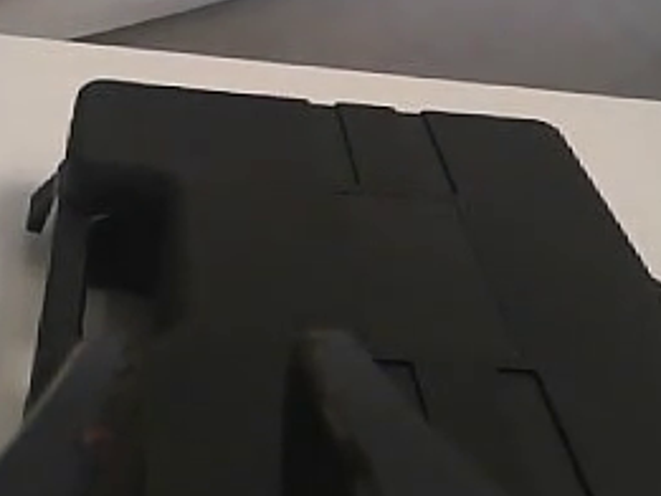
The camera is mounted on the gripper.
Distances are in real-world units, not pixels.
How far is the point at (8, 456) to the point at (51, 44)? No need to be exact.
596mm
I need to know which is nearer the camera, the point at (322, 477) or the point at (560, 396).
the point at (322, 477)
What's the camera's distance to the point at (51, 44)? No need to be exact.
660mm
